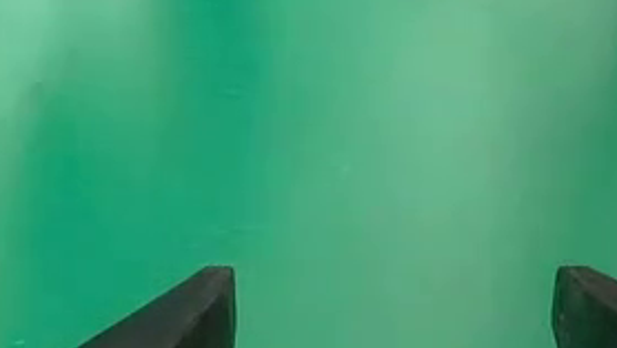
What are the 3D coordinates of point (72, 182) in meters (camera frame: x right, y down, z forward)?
(-0.098, 0.004, 0.301)

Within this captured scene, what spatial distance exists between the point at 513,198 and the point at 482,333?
2.75 inches

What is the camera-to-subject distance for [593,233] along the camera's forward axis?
0.901ft

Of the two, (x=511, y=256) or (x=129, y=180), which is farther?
(x=129, y=180)

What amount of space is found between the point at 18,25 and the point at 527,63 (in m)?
0.272

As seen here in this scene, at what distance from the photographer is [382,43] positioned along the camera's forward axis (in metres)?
0.377

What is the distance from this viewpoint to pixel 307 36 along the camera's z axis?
1.251 feet

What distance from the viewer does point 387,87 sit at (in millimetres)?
348

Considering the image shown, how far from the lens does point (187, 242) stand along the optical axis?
27.5 centimetres

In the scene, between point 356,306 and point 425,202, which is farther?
point 425,202

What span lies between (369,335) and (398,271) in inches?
1.18

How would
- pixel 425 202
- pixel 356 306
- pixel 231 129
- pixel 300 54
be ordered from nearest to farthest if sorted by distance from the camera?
pixel 356 306, pixel 425 202, pixel 231 129, pixel 300 54

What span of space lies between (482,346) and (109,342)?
0.182 metres

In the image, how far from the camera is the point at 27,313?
25.2 cm

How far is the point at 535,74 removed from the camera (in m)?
0.354

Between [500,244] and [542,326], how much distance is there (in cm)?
3.8

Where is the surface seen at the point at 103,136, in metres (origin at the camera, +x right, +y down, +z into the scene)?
(-0.091, -0.017, 0.323)

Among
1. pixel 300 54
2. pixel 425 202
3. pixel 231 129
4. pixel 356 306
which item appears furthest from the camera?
pixel 300 54

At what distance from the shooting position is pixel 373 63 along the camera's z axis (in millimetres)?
362

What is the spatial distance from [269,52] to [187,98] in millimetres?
54

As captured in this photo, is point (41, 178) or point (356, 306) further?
point (41, 178)

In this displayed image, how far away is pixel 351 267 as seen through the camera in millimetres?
264

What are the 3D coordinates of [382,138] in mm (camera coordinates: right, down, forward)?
(33, -16, 319)
